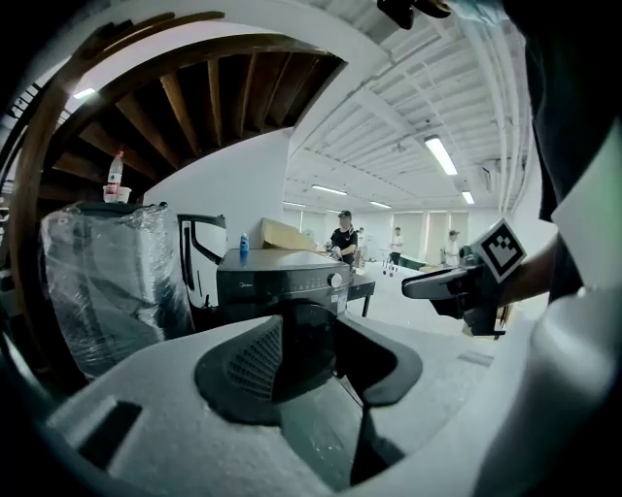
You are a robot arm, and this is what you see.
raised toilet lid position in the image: No raised toilet lid in view.
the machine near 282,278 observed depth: 1.8ft.
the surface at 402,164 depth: 8.8ft.
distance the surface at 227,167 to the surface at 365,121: 6.5ft.
